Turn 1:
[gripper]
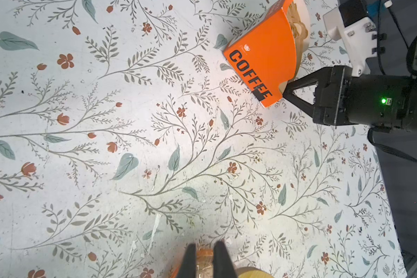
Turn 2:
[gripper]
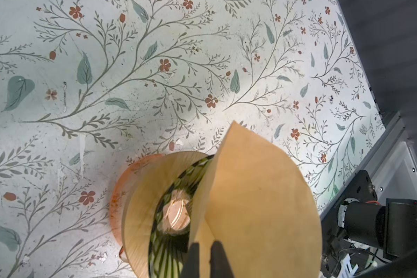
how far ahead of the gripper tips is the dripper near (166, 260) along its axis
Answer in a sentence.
Along where the gripper points, the separation between its tips and the dripper near (166, 260) is 2.0 centimeters.
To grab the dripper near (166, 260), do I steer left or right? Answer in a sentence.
To line up with the dripper near (166, 260), the gripper must shift left.
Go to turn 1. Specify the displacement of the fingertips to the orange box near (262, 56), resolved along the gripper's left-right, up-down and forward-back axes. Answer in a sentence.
The arm brings its fingertips to the orange box near (262, 56) by translating the gripper 8.5 centimeters to the right, 1.6 centimeters up and 26.9 centimeters forward.
